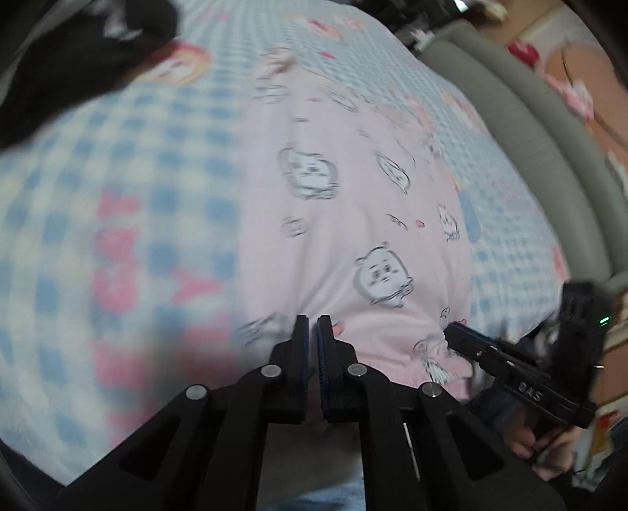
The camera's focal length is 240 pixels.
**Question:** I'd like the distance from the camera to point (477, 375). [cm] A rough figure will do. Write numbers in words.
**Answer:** Sixteen centimetres

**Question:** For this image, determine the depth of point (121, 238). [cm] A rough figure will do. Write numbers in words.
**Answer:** Eight centimetres

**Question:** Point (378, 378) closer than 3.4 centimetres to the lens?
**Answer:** No

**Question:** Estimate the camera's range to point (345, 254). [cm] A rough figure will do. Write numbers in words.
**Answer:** Thirteen centimetres

